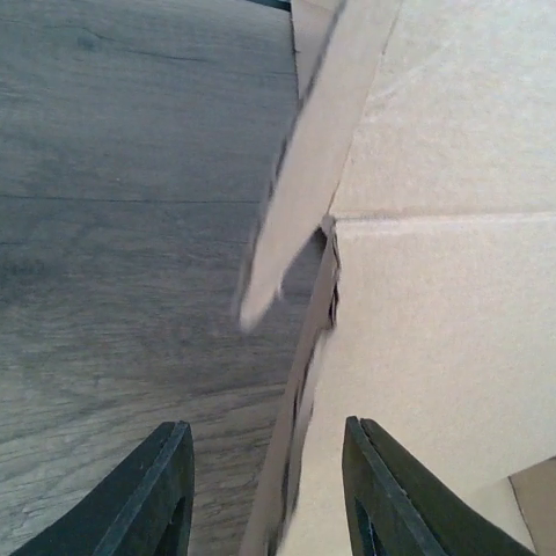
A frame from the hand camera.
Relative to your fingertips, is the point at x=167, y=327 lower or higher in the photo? higher
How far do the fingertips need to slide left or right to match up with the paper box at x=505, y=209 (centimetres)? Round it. right by 7 cm
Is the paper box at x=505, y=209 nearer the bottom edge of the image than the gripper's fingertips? no
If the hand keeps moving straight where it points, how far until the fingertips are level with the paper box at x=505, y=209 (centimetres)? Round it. roughly 5 cm
